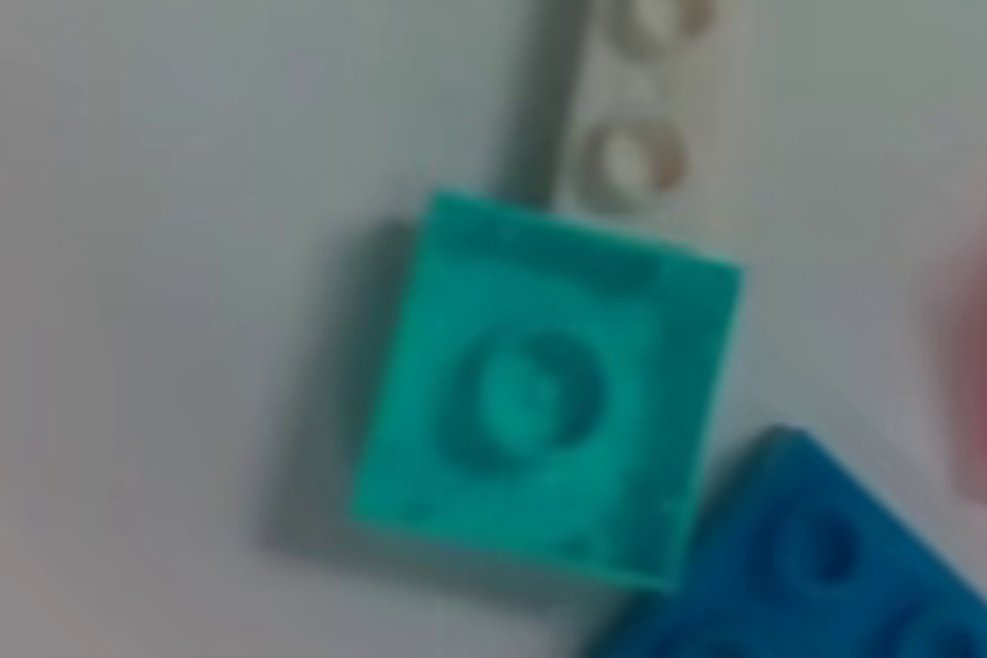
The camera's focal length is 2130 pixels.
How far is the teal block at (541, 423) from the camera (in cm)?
20.3
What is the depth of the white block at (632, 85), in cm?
21.7
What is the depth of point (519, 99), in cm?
21.8
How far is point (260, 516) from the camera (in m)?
0.207
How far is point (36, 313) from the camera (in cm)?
20.5
